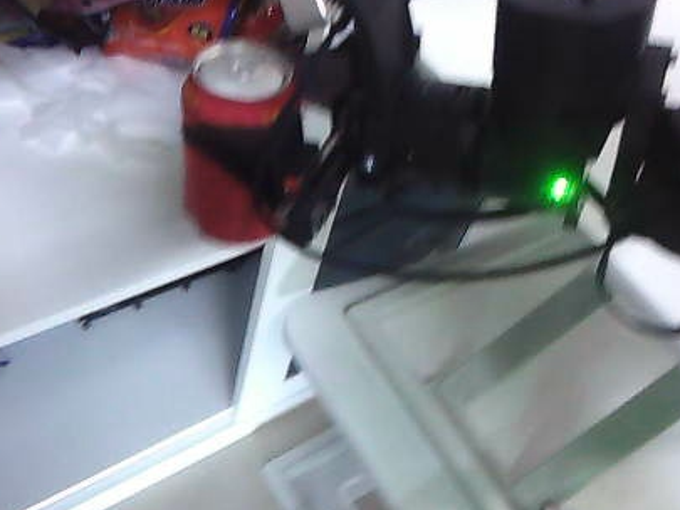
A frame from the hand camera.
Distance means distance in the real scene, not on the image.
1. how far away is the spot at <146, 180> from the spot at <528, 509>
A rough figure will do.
48cm.
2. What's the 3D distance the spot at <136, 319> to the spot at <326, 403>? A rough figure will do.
46cm.
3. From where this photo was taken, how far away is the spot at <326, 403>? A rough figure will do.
77cm.
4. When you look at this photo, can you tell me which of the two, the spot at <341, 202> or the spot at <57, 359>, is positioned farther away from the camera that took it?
The spot at <57, 359>.
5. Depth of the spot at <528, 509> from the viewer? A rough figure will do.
73cm.
